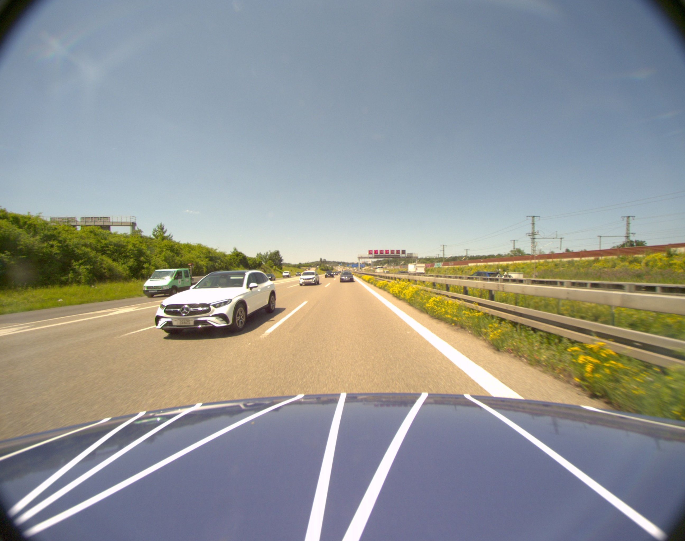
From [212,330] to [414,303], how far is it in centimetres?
680

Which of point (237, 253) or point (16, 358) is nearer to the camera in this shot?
point (16, 358)

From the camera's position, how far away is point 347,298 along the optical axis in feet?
45.3

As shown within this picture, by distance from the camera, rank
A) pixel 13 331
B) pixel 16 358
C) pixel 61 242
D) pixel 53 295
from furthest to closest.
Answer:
pixel 61 242 → pixel 53 295 → pixel 13 331 → pixel 16 358

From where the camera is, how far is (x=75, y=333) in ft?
24.0

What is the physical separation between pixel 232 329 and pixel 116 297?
18.3m

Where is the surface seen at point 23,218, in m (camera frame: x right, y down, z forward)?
(-24.57, -4.17, 18.43)

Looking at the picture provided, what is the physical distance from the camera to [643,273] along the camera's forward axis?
22989mm

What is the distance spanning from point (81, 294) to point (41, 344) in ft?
51.5

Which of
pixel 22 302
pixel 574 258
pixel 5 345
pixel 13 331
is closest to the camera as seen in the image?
pixel 5 345

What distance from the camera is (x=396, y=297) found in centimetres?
1236

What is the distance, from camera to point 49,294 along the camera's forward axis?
1599 cm

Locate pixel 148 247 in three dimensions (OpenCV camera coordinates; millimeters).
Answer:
(-25135, -3231, 30872)

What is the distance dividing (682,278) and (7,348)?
127 ft

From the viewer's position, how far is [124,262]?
24961 mm

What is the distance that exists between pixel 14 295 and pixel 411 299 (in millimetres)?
23027

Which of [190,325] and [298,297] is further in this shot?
[298,297]

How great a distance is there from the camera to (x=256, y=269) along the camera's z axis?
72.5 m

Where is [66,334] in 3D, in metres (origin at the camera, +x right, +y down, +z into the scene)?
(-8.32, 1.85, 7.21)

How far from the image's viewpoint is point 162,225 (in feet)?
127

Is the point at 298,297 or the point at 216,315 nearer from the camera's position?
the point at 216,315

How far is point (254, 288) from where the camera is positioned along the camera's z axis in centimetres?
736

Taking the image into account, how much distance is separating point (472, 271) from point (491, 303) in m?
58.8
